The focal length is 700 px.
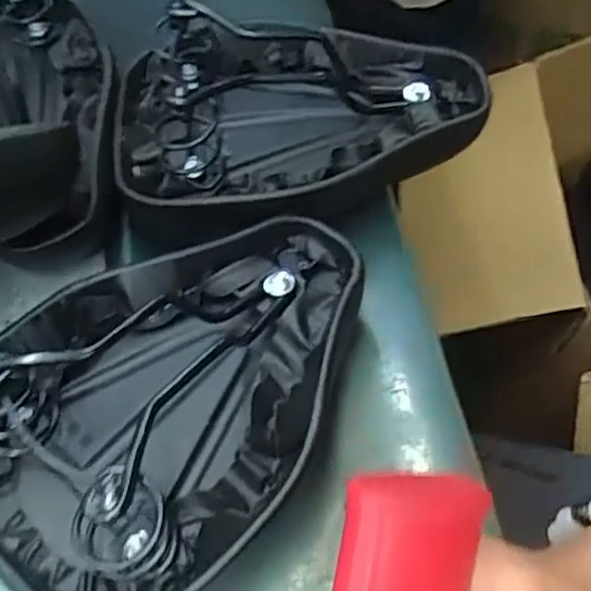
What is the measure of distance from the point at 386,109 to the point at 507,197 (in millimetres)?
425

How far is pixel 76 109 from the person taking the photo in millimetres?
547

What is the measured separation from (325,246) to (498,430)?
415mm

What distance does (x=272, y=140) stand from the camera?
50.5 cm

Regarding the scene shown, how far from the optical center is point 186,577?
1.133 feet

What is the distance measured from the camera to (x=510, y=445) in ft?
2.209

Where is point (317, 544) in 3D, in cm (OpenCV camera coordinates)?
(1.3, 14.3, 39.7)

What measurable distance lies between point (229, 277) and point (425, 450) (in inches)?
6.33

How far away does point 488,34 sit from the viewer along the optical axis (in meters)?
1.217

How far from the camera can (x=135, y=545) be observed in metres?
0.346

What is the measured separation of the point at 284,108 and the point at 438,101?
0.112m

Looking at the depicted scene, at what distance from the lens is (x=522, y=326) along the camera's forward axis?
2.406 ft

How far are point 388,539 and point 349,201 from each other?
11.77 inches

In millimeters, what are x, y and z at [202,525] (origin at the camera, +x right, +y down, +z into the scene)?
(-48, 119, 357)

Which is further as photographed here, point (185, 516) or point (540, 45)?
point (540, 45)

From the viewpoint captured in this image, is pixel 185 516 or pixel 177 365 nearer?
pixel 185 516

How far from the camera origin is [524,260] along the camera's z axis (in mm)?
918

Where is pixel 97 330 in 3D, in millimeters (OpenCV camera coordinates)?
(-123, 22, 430)

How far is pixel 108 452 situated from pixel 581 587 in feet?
0.793

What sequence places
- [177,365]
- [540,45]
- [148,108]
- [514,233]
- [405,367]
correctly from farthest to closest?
1. [540,45]
2. [514,233]
3. [148,108]
4. [405,367]
5. [177,365]

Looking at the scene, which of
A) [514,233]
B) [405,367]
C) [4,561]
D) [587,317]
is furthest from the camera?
[514,233]

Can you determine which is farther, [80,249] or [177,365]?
[80,249]

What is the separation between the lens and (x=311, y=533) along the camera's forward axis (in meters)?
0.399
